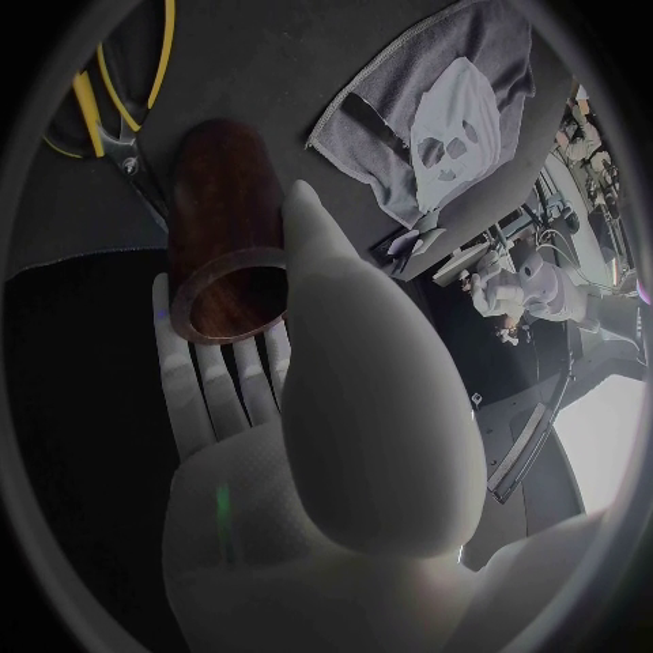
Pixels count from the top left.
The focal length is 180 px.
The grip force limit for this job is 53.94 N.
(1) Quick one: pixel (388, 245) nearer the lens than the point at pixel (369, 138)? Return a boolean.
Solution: False
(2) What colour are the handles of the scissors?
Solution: The scissors' handles are yellow and black.
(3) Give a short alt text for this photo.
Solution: Wrist view of a robot hand at a work table
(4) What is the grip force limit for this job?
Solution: 53.94 N
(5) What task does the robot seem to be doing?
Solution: Grasping or handling a hollow wooden-looking object
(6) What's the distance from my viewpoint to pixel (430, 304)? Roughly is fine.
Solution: ~247 centimeters
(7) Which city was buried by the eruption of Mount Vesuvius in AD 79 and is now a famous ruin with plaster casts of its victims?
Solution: The city was Pompeii.
